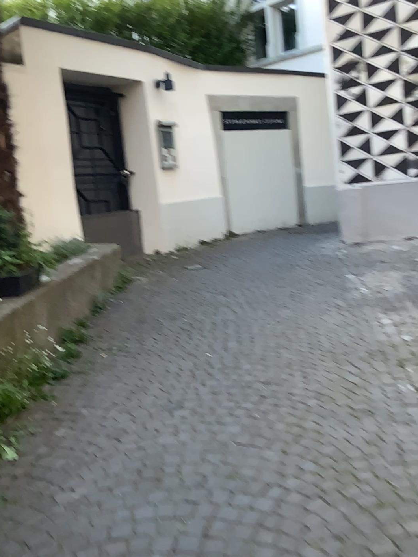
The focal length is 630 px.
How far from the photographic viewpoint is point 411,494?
2168 millimetres

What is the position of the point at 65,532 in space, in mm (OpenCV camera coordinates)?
(-464, 822, 2103)

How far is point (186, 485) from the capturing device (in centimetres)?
232

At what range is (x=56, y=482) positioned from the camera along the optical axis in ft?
7.95

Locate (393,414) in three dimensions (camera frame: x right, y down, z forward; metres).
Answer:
(0.81, 0.60, 2.78)

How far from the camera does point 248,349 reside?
12.4 feet

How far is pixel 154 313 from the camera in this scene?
487 cm

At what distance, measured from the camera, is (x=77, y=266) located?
492 centimetres

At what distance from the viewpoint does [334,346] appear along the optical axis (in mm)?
3732

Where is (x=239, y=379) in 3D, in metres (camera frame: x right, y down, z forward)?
(0.16, 0.52, 3.31)

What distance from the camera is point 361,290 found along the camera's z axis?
16.3 feet

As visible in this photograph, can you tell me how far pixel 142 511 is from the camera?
218 cm

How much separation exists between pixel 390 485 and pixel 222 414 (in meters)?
0.88

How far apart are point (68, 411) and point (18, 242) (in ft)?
4.49

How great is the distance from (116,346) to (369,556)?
2.47 m
